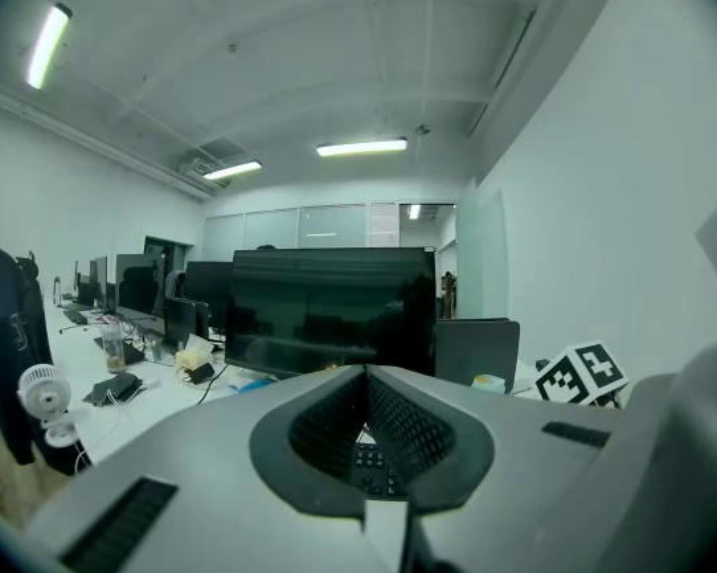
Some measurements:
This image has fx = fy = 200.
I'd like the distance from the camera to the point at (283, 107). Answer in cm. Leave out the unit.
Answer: 247.6
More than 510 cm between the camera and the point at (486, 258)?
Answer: no
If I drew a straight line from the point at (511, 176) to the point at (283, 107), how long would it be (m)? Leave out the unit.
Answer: 3.625
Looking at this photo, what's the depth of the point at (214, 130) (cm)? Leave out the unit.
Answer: 273.8
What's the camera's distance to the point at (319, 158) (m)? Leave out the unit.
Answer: 3.730
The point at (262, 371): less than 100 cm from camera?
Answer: yes
